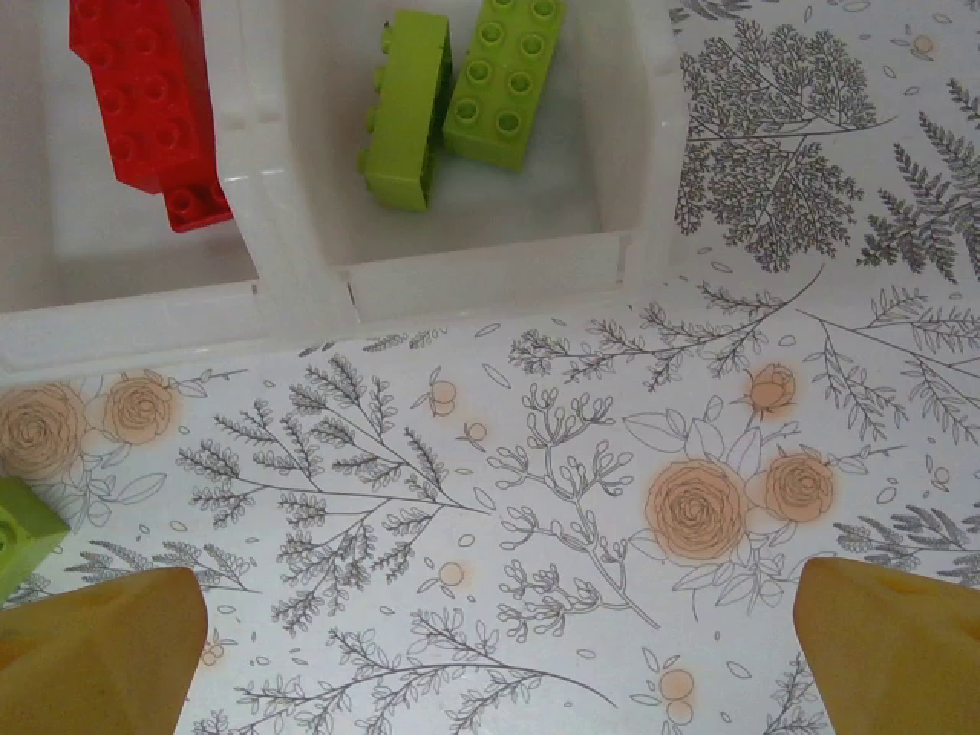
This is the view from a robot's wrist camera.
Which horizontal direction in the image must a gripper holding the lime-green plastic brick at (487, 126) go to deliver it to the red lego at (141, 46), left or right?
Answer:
left
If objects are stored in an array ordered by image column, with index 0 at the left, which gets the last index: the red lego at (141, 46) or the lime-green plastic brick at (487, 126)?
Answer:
the lime-green plastic brick
